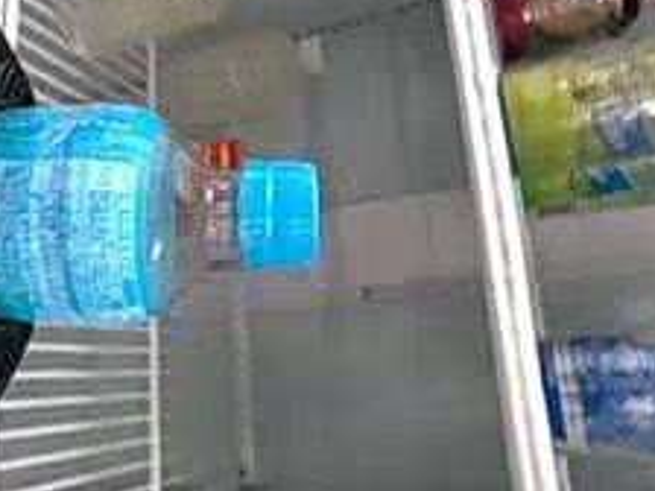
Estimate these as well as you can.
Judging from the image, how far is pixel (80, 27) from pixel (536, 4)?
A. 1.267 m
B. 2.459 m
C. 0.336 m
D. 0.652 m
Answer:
C.
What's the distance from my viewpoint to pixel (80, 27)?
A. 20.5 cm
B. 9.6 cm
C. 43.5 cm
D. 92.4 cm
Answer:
C.
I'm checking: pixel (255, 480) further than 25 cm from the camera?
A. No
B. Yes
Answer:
B.
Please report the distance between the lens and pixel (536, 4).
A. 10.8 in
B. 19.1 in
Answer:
B.
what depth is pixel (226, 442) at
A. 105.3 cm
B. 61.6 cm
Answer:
B.
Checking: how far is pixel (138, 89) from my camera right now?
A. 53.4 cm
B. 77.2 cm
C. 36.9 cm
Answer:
A.
